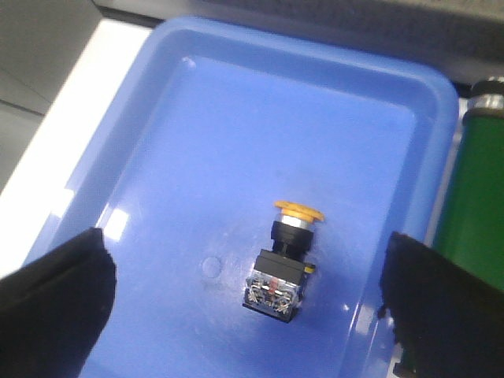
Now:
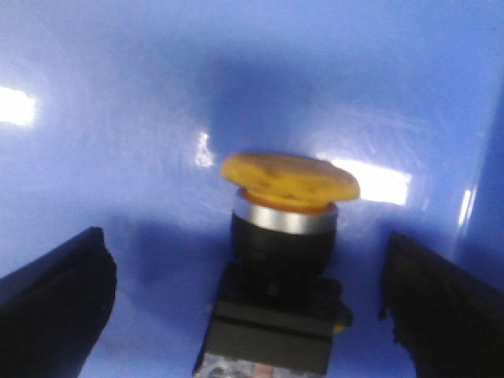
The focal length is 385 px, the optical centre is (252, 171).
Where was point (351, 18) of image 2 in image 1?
[328, 163]
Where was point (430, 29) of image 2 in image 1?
[360, 171]
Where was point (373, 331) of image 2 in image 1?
[324, 300]
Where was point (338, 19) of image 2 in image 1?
[322, 163]
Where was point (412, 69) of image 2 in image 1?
[351, 186]
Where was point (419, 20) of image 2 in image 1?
[356, 168]
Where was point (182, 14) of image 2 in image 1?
[262, 153]
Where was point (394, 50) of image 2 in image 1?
[345, 178]
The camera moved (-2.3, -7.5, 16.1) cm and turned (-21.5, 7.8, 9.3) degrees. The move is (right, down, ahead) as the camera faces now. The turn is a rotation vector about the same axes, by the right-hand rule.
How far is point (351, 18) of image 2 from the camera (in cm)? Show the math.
Match in image 1: (328, 163)
Lens distortion: small
With the camera's turn undone = (328, 163) rotated by (21.5, -7.8, -9.3) degrees = (264, 3)
Disparity in x = 264 − 351 = -87 px
Pixels from centre = 264 − 252 = 12 px
Depth = (focal length × move right − pixels from centre × move ahead) ÷ disparity = (385 × (-2.3) − 12 × 16.1) ÷ (-87) = (-885.5 − 193.2) ÷ (-87) = -1078.7 ÷ (-87) = 12.4 cm
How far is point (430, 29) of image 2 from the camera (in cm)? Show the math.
Match in image 1: (360, 171)
Lens distortion: small
With the camera's turn undone = (360, 171) rotated by (21.5, -7.8, -9.3) degrees = (298, 7)
Disparity in x = 298 − 430 = -132 px
Pixels from centre = 298 − 252 = 46 px
Depth = (focal length × move right − pixels from centre × move ahead) ÷ disparity = (385 × (-2.3) − 46 × 16.1) ÷ (-132) = (-885.5 − 740.6) ÷ (-132) = -1626.1 ÷ (-132) = 12.3 cm
